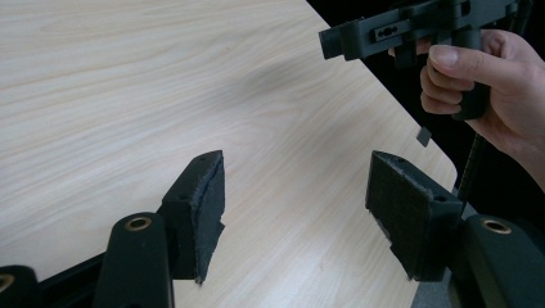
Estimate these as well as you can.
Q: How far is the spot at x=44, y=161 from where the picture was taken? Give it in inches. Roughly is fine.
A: 8in
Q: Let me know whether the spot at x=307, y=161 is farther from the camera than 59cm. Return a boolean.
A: false
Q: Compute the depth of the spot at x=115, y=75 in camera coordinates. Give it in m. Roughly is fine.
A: 0.25m
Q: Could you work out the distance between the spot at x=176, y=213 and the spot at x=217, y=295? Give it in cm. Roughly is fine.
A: 16cm
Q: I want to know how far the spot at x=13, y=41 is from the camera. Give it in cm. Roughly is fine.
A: 22cm
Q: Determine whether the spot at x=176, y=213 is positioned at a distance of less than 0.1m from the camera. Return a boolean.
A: true
